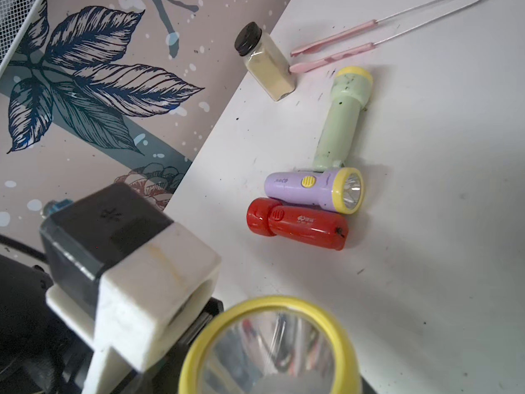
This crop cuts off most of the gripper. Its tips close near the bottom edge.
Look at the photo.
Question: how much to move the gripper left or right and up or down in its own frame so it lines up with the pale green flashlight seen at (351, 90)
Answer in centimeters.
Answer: right: 11.5 centimeters, up: 7.4 centimeters

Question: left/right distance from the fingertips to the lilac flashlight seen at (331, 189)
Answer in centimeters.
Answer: right: 8.3 centimeters

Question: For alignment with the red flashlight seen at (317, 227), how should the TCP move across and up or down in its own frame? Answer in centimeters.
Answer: right: 7.0 centimeters, down: 4.3 centimeters

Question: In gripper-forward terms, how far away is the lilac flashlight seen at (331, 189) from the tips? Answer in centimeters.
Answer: ~20.8 centimeters

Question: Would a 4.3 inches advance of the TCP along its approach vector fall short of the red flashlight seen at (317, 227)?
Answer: yes

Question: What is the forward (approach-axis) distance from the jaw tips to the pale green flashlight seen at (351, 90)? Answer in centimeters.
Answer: ~29.0 centimeters

